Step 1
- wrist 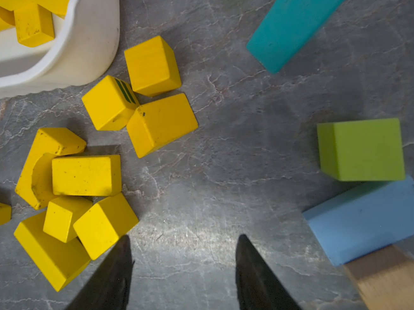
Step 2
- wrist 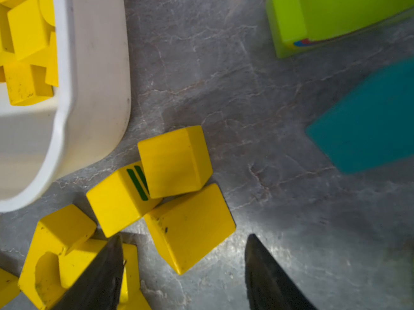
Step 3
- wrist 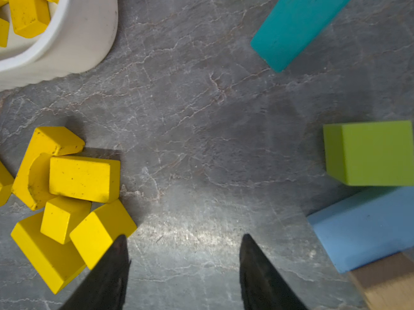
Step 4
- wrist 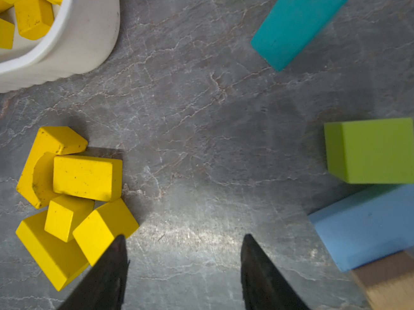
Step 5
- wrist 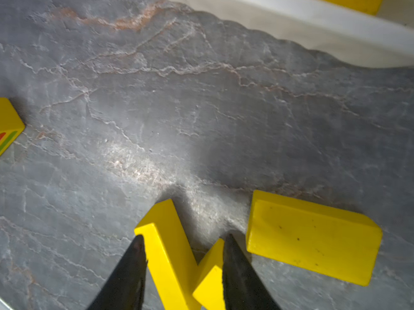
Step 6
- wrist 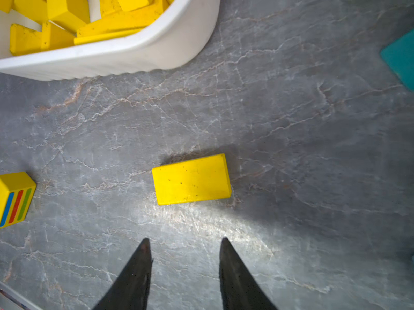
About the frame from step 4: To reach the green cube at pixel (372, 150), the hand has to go right.
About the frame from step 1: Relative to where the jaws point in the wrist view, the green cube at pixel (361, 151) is 2.7 cm up.
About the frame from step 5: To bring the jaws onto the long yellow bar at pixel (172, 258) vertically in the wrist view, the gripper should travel 2.7 cm down.
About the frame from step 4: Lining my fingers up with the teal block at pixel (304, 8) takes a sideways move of 6.8 cm right.
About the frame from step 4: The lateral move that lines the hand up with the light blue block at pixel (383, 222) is 11.1 cm right.
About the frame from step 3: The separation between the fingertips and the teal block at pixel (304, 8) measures 13.4 cm.
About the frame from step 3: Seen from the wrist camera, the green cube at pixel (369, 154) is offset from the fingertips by 9.5 cm right.
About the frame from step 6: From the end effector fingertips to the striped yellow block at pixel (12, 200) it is 22.7 cm.
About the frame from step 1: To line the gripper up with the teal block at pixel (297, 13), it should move 6.7 cm right and 8.8 cm up.
